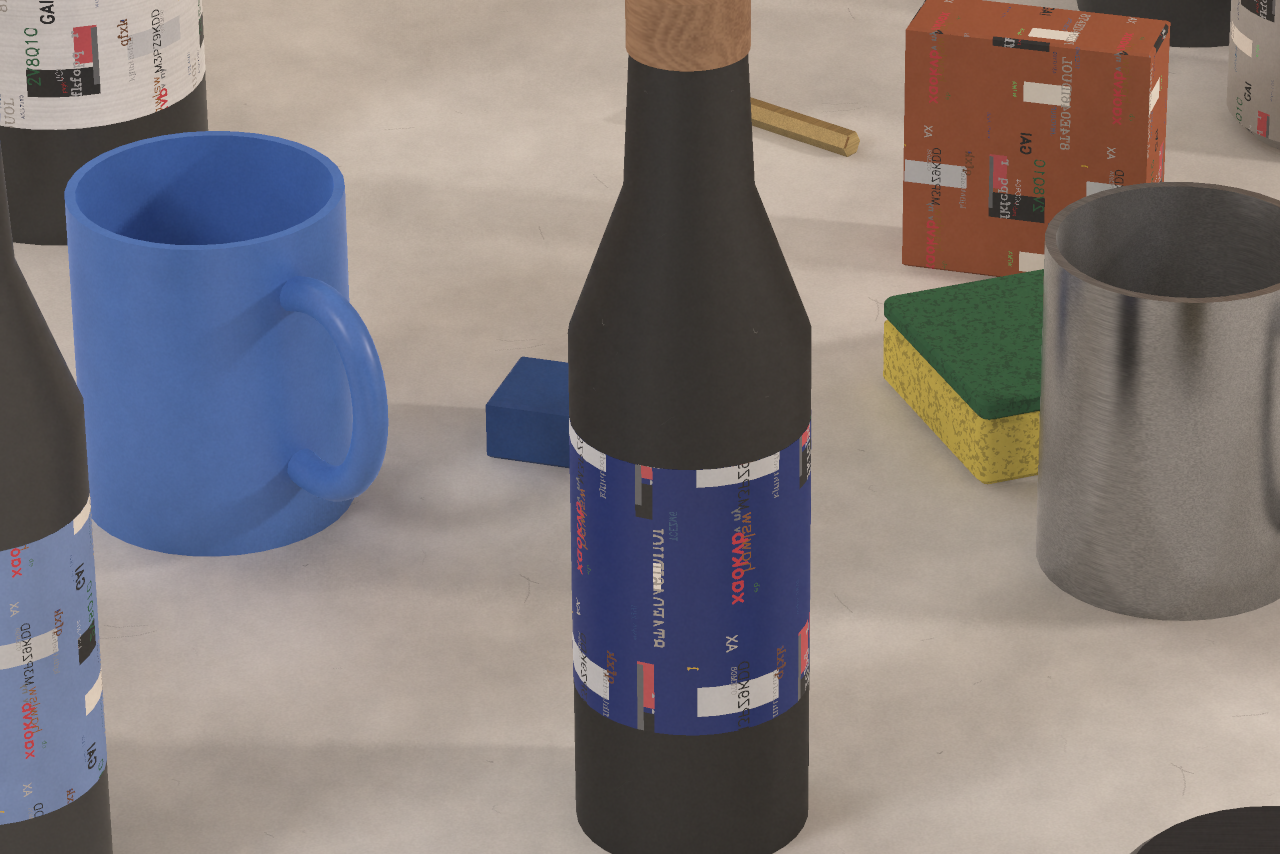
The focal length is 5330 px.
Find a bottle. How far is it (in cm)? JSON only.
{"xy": [690, 470], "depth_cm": 129.4}
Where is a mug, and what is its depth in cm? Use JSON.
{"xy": [219, 344], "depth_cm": 146.4}
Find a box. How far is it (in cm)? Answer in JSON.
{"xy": [1022, 125], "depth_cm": 162.1}
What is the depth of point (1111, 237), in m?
1.48
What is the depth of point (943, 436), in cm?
154.6
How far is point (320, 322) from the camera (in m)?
1.45
